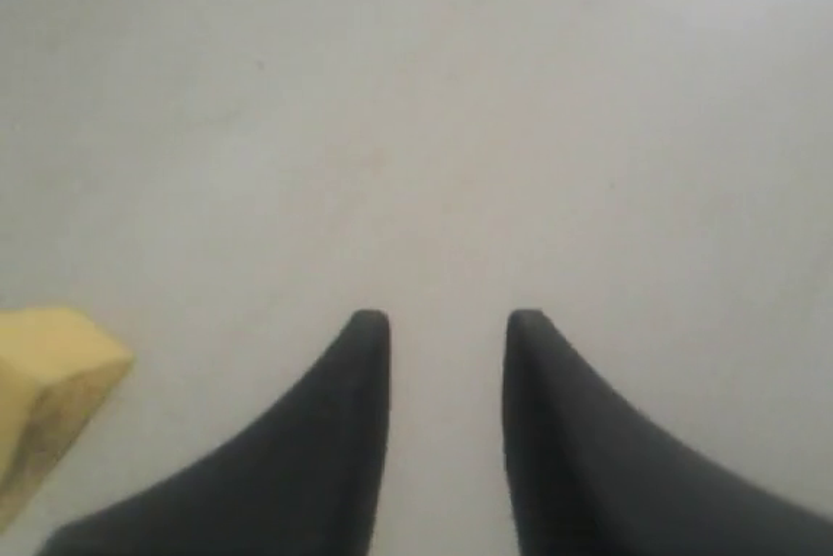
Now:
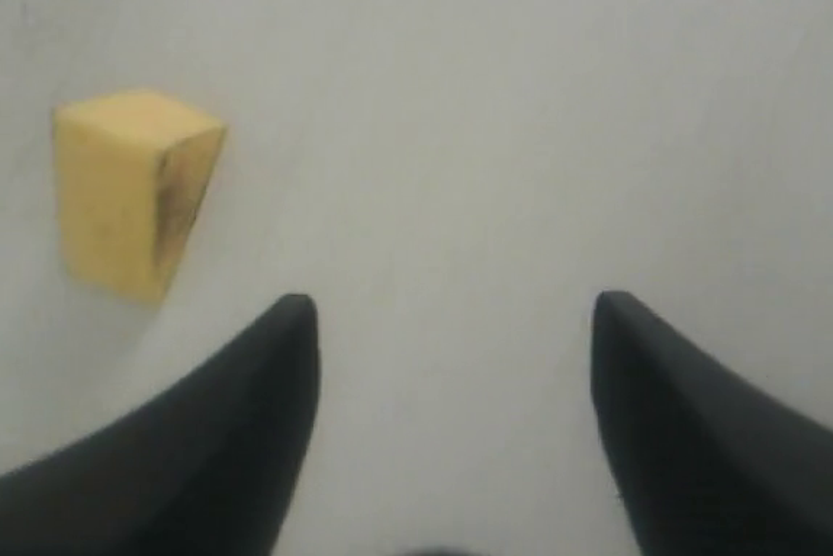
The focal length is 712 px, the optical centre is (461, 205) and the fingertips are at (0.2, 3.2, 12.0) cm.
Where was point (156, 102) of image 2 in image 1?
[68, 323]
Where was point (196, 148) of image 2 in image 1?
[85, 384]
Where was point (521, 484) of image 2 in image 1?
out of view
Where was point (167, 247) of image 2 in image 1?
[15, 484]
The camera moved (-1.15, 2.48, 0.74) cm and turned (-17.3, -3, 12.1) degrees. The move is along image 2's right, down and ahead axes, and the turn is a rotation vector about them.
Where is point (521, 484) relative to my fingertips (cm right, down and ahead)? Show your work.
Same point in image 1: out of view, so can't triangulate
Estimated depth ≈ 24.6 cm
Right of the camera = (x - centre x) × depth / focal length = (521 - 461) × 24.6 / 712 = 2.1 cm
Down from the camera = (y - centre y) × depth / focal length = (484 - 205) × 24.6 / 712 = 9.6 cm
Offset = (right, down, depth) - fingertips = (2.1, 9.6, 24.6) - (0.2, 3.2, 12.0) = (1.9, 6.4, 12.6) cm
Between the fingers? no
